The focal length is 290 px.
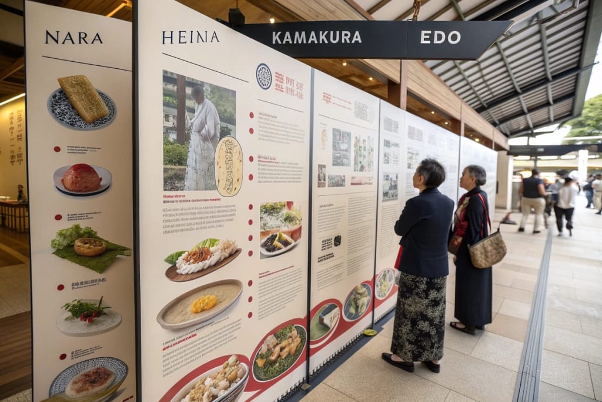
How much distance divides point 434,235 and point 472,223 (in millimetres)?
772

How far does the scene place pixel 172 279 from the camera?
4.17ft

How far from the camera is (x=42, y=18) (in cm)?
145

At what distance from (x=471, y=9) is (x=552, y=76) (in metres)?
7.35

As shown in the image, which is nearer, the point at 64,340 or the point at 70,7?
the point at 64,340

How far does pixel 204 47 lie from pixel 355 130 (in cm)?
147

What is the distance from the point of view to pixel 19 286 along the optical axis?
154 inches

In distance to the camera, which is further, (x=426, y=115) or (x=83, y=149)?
(x=426, y=115)

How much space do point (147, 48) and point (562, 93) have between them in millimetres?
15668

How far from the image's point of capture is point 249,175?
1.60 meters

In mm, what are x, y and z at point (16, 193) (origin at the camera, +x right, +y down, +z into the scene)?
(-6781, -182, 7020)

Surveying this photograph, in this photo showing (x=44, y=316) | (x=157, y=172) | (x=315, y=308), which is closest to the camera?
(x=157, y=172)

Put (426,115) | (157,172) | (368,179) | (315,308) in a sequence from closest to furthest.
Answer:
(157,172), (315,308), (368,179), (426,115)

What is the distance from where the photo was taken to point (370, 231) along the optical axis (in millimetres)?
2797

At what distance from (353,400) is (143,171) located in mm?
1997

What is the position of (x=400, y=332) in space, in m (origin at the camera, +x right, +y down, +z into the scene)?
(0.80, 1.06, 2.37)

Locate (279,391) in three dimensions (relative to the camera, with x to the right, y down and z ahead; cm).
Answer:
(-14, 126, 195)

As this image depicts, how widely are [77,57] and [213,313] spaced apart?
4.86ft

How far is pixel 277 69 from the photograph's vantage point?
172cm

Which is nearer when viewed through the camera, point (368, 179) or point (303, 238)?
point (303, 238)

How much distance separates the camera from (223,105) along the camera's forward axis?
1425mm

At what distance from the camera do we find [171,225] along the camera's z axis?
1.24 m

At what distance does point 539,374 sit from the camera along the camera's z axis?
2.35 m
